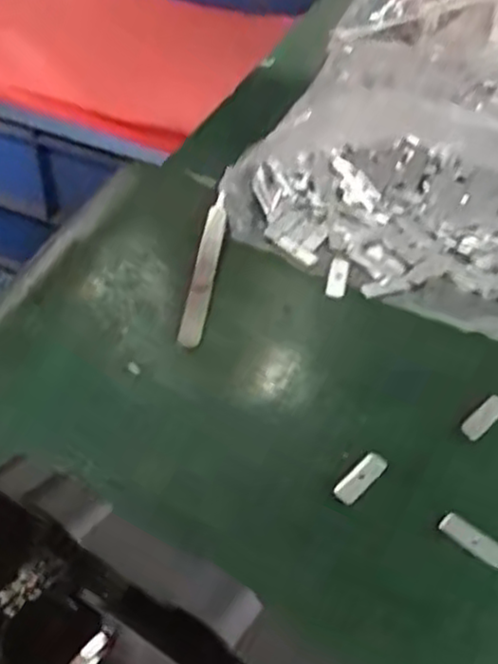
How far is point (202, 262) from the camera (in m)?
0.34
